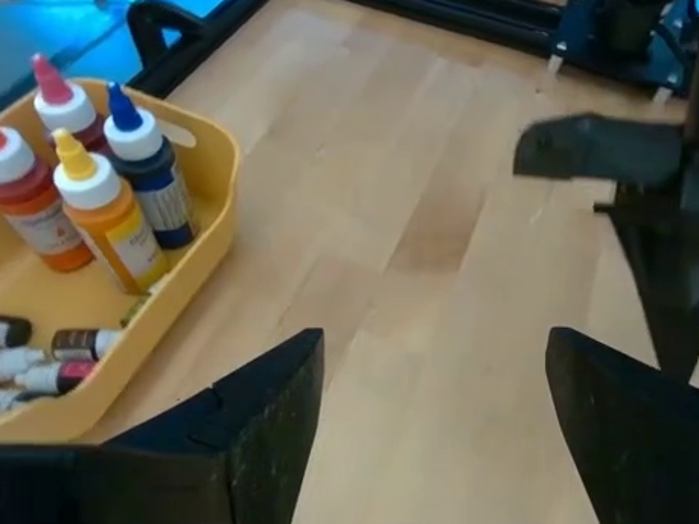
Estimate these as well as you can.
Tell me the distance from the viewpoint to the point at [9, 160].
10 inches
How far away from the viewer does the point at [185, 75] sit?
18 inches
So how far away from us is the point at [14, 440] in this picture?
9 inches
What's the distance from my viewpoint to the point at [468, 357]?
12 inches
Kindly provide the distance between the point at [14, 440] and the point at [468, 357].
9 inches
